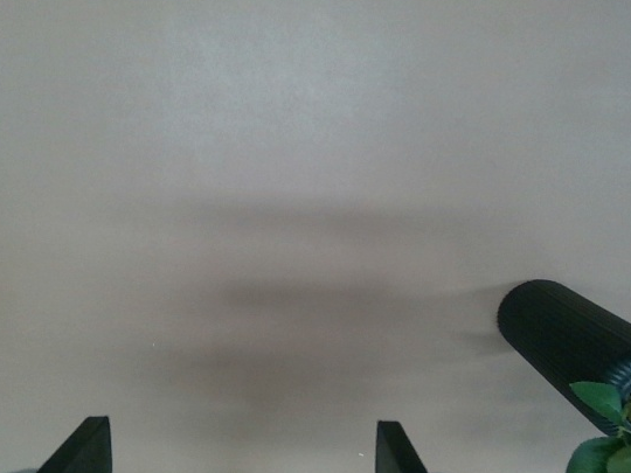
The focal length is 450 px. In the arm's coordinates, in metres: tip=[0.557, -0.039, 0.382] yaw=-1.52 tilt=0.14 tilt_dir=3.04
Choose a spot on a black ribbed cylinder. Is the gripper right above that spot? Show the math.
Black ribbed cylinder: pixel (569, 338)
Going straight down, the gripper lands at: (272, 230)
Error right in the image ≈ 0.292 m
Error up in the image ≈ -0.085 m
Image right, in the arm's axes = (cos(yaw), sin(yaw)) = (cos(-1.52), sin(-1.52)) = (0.051, -0.999)
Image up, in the arm's axes = (-sin(yaw), cos(yaw)) = (0.999, 0.051)
Move = error right · image right + error up · image up = 0.292 · (0.051, -0.999) + (-0.085) · (0.999, 0.051) = (-0.070, -0.296) m
New position = tip + move = (0.557, -0.039) + (-0.070, -0.296) = (0.487, -0.335) m
Length of the move = √((-0.070)² + (-0.296)²) = 0.304 m
Lined up (within 0.02 m)? 0.304 ≥ 0.02, so no
